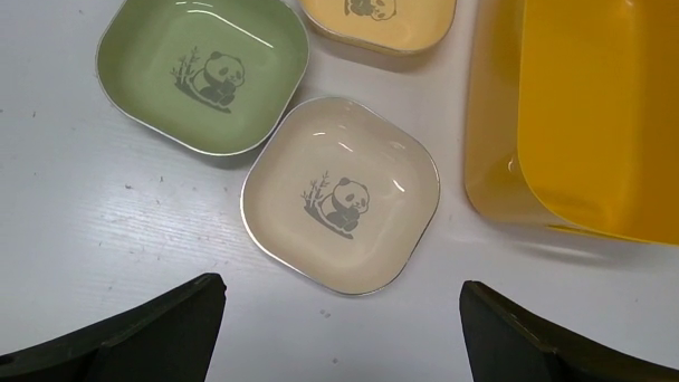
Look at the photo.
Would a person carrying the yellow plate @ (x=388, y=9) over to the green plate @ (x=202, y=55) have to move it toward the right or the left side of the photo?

Left.

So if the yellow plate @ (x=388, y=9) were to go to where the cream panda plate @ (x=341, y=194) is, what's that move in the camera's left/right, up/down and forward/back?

42 millimetres left, then 174 millimetres down, then 23 millimetres back.

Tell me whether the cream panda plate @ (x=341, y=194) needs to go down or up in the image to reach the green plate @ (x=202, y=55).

Up.

